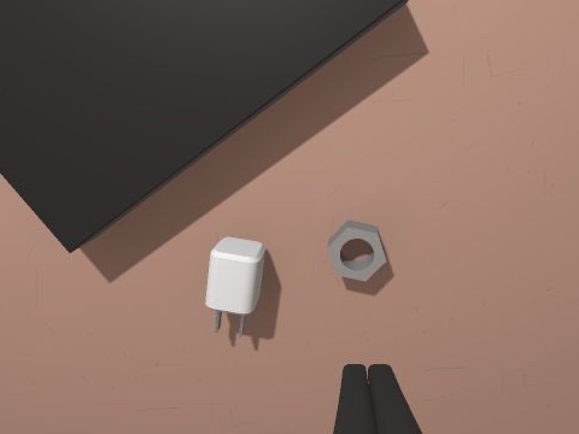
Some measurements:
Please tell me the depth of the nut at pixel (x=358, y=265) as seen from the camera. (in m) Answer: 0.243 m
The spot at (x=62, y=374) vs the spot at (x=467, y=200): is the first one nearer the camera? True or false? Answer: false
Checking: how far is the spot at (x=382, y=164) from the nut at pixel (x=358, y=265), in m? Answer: 0.052 m
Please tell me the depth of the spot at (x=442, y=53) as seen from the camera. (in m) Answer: 0.218 m
